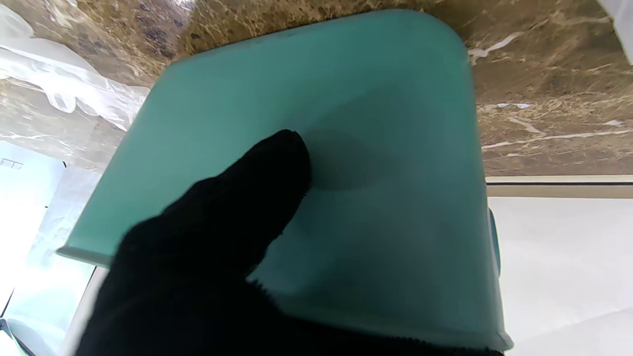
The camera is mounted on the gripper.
Operator: Need depth of the point at (385, 64) from the camera. I need it in millimetres. Number only.
Robot: 127
Operator: Need depth of the point at (558, 277) from the camera. I need it in millimetres. Number only.
Robot: 320
Operator: Need depth of the point at (600, 121) from the camera. I need it in millimetres. Number only.
Robot: 200
Operator: Need depth of the point at (589, 186) from the camera. I need it in millimetres. Number only.
Robot: 304
Operator: Need depth of the point at (536, 35) from the camera. I need it in millimetres. Number only.
Robot: 144
